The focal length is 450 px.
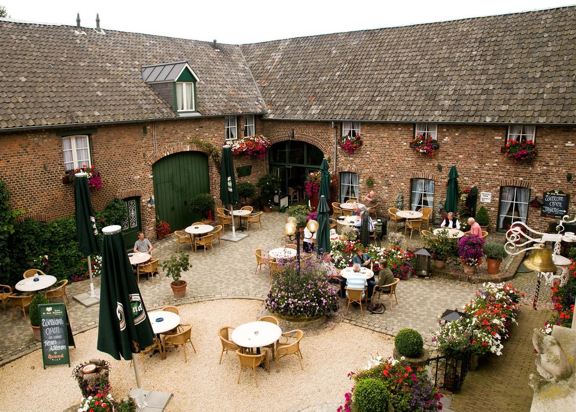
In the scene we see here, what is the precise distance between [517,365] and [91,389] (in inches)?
321

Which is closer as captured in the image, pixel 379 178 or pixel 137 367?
pixel 137 367

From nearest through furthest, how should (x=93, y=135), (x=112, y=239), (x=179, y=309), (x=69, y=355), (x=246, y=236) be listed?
(x=112, y=239), (x=69, y=355), (x=179, y=309), (x=93, y=135), (x=246, y=236)

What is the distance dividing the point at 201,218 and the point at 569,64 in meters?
15.2

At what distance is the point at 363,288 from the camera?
37.8 ft

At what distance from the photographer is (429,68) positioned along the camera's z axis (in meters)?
18.6

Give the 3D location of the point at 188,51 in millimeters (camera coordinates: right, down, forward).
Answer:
(-4622, -7155, 20969)

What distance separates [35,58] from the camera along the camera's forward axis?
15047mm

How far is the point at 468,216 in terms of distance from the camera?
57.5 ft

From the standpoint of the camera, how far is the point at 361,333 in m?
10.8

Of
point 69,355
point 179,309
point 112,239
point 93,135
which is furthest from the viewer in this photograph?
point 93,135

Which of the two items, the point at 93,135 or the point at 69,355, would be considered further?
the point at 93,135

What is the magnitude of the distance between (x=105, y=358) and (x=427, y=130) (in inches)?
550

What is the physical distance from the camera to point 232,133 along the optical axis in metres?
20.6

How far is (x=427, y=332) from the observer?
35.0 feet

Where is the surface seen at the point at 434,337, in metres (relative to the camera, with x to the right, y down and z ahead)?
(2.91, 2.61, 9.00)

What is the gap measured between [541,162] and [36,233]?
16543 mm

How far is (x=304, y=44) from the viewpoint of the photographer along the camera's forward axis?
76.9 ft

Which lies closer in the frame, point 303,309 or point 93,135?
point 303,309

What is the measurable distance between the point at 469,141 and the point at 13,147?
15.3m

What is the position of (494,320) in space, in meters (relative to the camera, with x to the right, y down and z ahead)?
(4.12, 2.28, 9.03)

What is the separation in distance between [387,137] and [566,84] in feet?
21.2

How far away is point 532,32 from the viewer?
1716 centimetres
